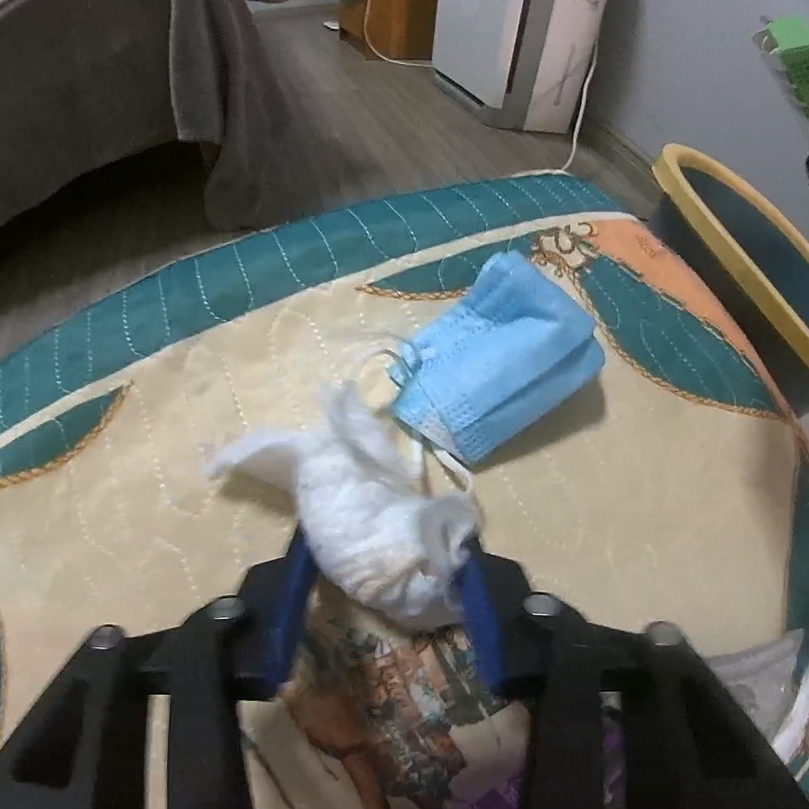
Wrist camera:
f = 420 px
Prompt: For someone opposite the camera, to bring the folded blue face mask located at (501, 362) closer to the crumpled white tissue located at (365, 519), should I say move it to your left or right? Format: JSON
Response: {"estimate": "right"}

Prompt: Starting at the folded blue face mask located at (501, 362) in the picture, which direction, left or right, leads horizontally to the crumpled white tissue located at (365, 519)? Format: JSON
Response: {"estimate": "left"}

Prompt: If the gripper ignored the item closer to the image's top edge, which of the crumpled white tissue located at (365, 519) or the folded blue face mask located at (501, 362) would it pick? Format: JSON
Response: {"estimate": "the crumpled white tissue"}

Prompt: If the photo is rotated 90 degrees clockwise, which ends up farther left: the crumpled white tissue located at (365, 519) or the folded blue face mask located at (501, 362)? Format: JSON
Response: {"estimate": "the crumpled white tissue"}

